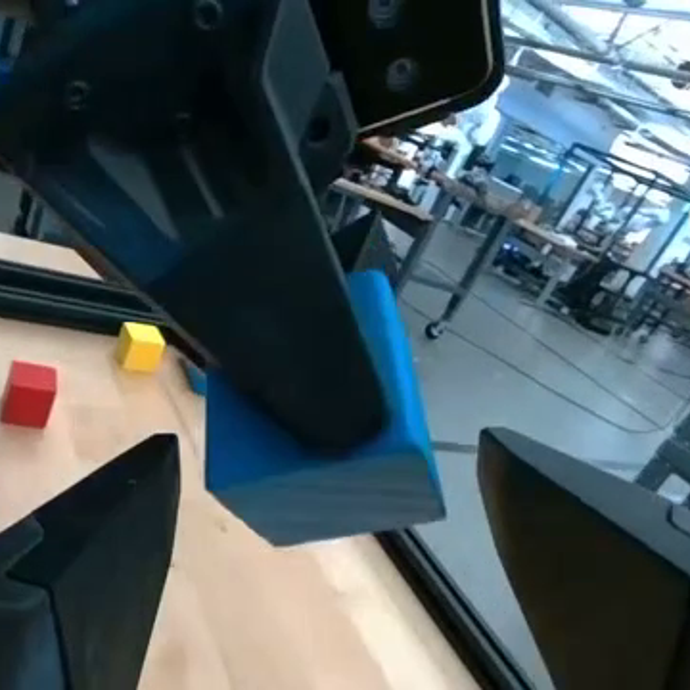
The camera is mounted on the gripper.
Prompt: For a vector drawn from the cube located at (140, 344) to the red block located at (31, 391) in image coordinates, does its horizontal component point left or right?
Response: left

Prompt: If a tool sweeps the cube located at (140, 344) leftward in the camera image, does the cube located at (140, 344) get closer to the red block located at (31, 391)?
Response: yes

